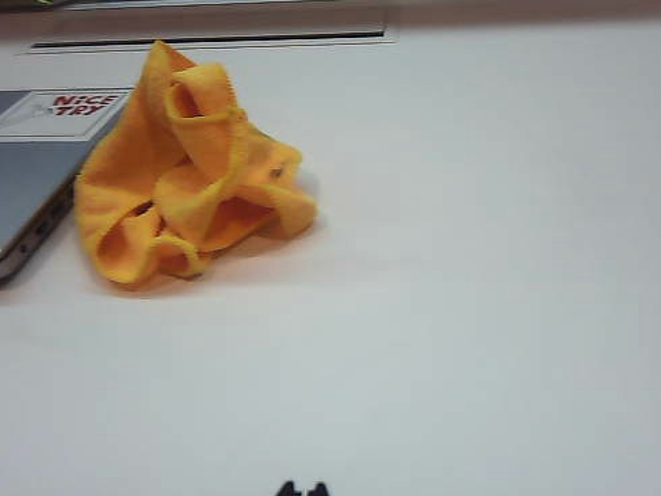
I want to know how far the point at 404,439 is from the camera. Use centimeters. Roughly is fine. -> 24 cm
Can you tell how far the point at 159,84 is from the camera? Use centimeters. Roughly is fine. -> 37 cm
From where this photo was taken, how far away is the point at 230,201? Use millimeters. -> 348 mm
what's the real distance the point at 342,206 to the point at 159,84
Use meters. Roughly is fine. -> 0.13 m
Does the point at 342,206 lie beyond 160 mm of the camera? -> yes
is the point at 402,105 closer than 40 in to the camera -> yes
